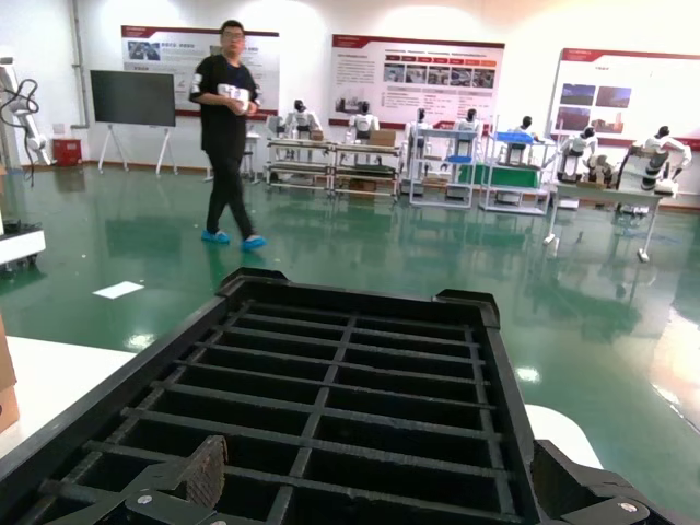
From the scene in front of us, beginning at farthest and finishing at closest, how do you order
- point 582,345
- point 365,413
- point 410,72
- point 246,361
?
point 410,72
point 582,345
point 246,361
point 365,413

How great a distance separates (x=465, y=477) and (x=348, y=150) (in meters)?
6.736

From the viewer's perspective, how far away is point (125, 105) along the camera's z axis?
23.255ft

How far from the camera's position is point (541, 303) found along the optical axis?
3075 millimetres

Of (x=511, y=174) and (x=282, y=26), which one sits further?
(x=282, y=26)

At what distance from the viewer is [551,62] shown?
6346 millimetres

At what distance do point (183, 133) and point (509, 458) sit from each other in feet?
26.507

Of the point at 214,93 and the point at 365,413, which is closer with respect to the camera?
the point at 365,413

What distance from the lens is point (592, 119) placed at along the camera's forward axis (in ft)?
20.691

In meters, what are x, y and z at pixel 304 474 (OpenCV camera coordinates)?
(-0.032, 0.141, 0.287)

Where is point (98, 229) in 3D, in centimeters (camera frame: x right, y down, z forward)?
(-247.0, -35.2, 414.6)

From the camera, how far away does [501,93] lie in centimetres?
657.1

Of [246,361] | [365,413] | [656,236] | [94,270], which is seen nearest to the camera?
[365,413]

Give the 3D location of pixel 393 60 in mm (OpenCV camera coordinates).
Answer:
(649, -3249, 6771)

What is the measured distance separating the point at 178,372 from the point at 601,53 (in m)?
7.531

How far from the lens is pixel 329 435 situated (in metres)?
0.351

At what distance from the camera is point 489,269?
3.821m

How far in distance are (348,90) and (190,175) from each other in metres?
3.123

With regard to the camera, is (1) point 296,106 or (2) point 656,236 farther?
(1) point 296,106

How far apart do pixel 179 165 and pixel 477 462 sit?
8086 mm

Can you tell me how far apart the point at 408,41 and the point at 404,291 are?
5.151 m

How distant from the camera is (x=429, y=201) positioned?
6760 mm

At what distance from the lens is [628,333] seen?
268.5 cm
